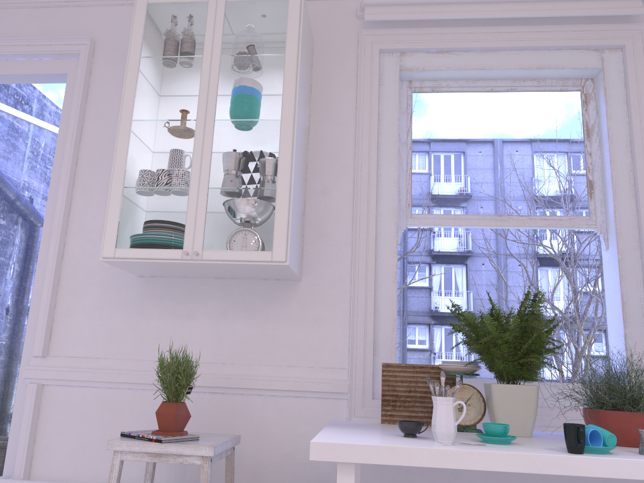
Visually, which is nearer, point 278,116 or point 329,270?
point 278,116

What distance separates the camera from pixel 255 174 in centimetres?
241

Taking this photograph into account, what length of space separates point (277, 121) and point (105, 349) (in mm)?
1372

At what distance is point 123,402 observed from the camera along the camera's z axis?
2632 mm

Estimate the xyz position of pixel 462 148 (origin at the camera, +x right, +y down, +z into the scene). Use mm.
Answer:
(736, -485, 2919)

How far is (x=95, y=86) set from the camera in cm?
305

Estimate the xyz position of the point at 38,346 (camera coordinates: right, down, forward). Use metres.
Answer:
(-1.38, 0.51, 2.72)

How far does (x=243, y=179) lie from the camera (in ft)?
7.91

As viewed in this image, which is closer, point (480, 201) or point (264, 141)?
point (264, 141)

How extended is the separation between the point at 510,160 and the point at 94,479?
8.35 feet

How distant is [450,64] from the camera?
2917 millimetres

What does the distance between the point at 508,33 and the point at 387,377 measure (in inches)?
73.9

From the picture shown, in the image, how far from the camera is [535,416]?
191cm

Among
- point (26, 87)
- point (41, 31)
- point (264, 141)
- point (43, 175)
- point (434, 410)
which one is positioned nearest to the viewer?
point (434, 410)

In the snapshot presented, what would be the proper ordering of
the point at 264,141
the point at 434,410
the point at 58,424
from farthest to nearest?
the point at 58,424
the point at 264,141
the point at 434,410

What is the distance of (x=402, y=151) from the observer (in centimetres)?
293

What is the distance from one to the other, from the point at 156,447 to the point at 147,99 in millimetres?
1509

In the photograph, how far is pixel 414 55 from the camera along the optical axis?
2.95 metres

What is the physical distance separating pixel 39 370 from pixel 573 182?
2.79 meters

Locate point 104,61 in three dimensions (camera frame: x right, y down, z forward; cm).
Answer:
(-120, -99, 308)

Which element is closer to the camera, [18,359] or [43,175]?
[18,359]

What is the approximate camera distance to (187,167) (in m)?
2.45

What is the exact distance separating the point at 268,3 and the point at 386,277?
55.2 inches
